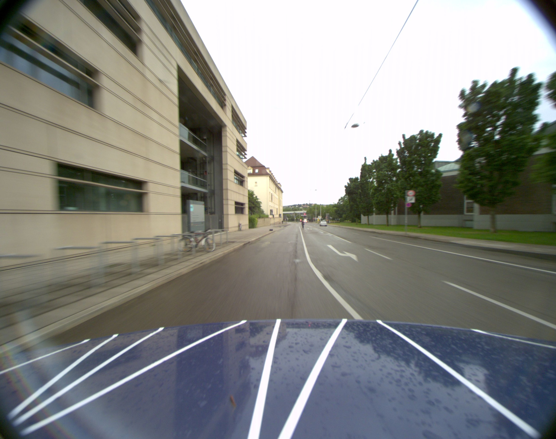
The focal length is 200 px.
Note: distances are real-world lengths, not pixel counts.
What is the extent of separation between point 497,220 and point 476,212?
187cm

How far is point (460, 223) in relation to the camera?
2976 cm

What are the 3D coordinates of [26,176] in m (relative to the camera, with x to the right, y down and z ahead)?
(-7.75, -1.38, 5.98)

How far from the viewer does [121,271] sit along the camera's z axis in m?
6.11

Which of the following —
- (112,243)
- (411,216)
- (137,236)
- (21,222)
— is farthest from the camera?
(411,216)

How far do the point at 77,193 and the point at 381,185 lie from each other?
4121cm

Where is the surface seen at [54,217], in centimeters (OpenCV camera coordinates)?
(-781, -14, 678)

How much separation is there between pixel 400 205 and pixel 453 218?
12.3 meters

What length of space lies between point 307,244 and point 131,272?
385 inches

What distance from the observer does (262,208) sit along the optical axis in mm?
66255

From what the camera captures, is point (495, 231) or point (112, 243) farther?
point (495, 231)

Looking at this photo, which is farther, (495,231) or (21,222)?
(495,231)

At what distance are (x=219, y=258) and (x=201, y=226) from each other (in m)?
10.0

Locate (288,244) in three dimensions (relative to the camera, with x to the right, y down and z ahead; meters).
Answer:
(0.64, 1.52, 13.22)

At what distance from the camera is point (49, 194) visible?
21.4ft

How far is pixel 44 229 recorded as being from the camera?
6.42 meters

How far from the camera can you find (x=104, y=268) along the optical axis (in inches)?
254

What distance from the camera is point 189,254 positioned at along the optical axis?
904 centimetres

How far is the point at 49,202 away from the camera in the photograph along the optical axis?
21.4ft

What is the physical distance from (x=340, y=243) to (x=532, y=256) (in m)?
8.65

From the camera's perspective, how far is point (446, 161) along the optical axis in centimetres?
3466

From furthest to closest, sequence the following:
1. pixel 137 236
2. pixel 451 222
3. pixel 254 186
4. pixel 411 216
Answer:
1. pixel 254 186
2. pixel 411 216
3. pixel 451 222
4. pixel 137 236

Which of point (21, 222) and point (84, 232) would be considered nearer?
point (21, 222)
